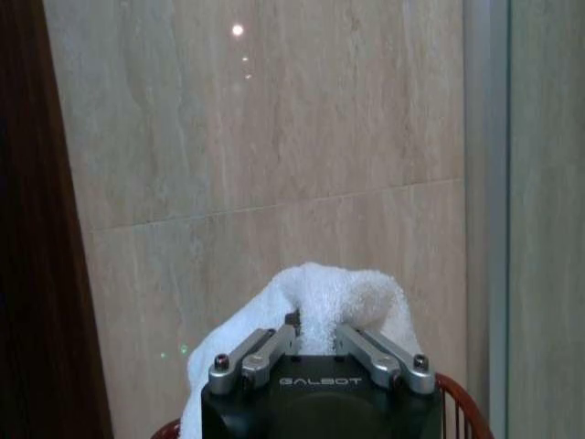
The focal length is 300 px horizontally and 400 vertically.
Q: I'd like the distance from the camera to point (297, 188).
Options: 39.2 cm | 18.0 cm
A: 39.2 cm
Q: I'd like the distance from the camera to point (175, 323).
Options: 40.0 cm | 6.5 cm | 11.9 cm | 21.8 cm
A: 40.0 cm
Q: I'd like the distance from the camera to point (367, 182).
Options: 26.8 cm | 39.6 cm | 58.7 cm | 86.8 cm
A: 39.6 cm
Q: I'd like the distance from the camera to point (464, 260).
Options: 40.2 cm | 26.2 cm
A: 40.2 cm
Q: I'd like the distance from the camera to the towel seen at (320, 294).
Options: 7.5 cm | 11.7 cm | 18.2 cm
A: 18.2 cm
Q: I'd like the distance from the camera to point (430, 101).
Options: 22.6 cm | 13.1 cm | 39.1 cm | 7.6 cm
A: 39.1 cm
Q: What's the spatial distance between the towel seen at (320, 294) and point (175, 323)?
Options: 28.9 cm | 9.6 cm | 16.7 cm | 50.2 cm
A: 28.9 cm
